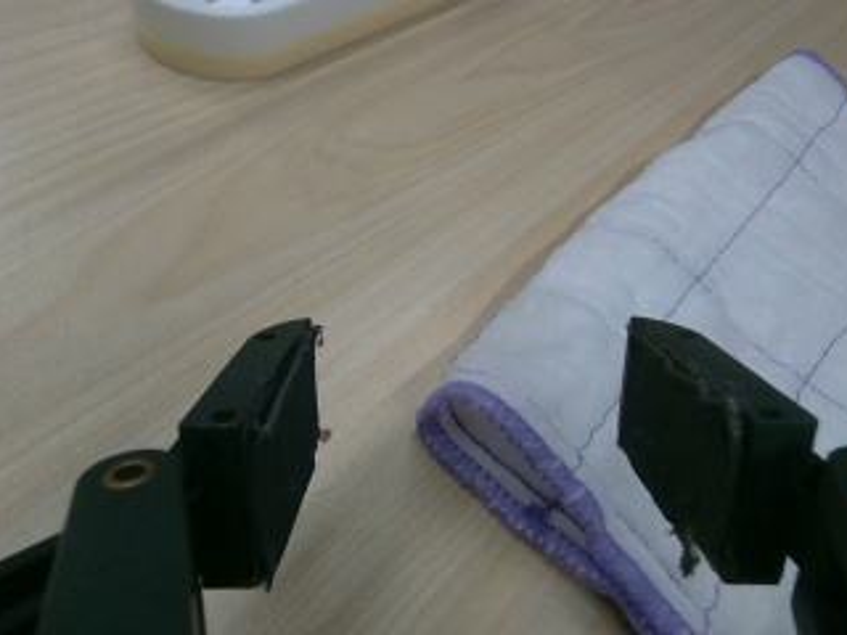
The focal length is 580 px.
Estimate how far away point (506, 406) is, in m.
0.13
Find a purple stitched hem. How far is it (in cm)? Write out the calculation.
Location: (591, 562)
Edges: (532, 542), (586, 487)
Apparent size = sqrt((586 - 532)^2 + (542 - 487)^2) = 77 px
Actual size: about 1.8 cm
Depth = focal length * actual size / apparent size = 580 * 1.8 / 77 = 13.6 cm
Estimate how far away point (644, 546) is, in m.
0.14
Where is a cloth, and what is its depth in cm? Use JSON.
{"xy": [790, 239], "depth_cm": 21.5}
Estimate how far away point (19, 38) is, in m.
0.20
